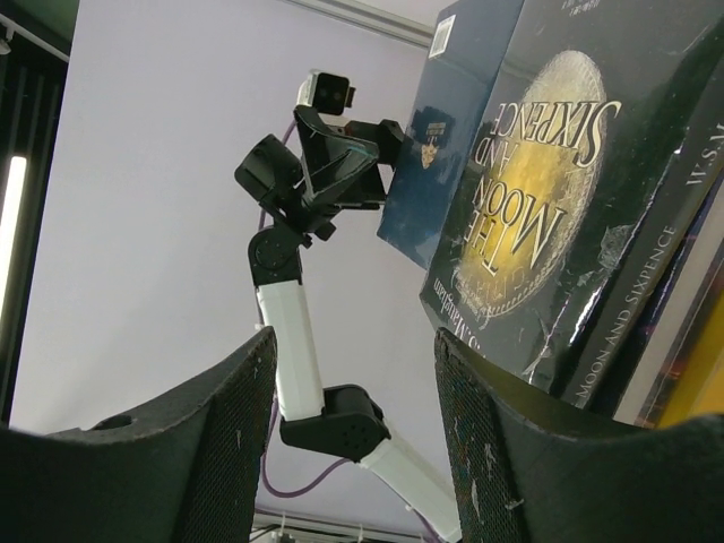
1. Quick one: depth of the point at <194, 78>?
About 77.6 centimetres.
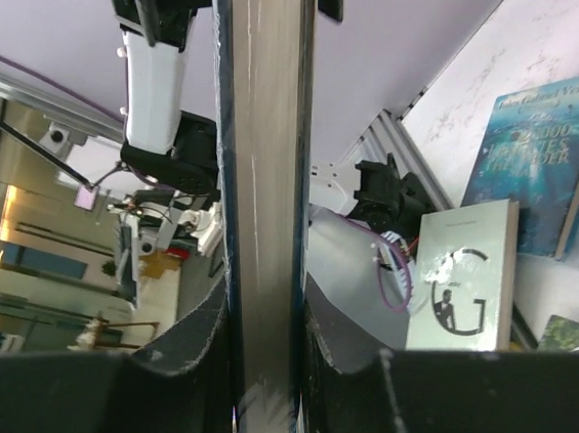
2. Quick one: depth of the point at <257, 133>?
About 8.7 centimetres.
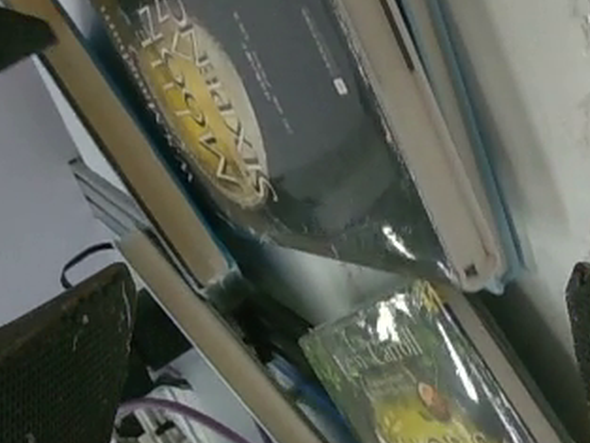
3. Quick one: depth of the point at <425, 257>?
About 21.1 centimetres.
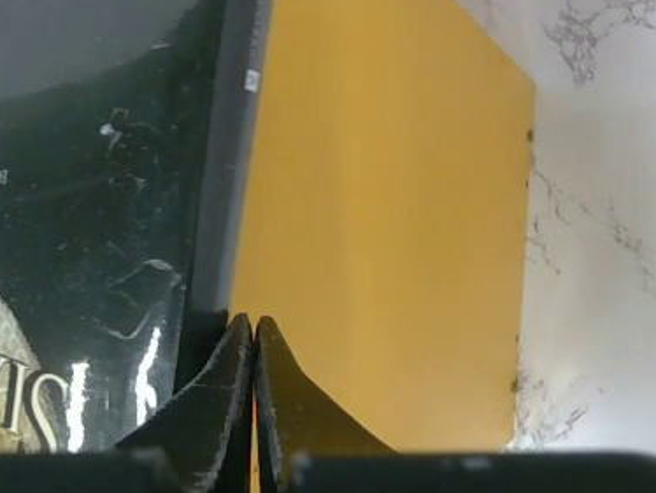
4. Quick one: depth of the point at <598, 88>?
About 45.8 centimetres.
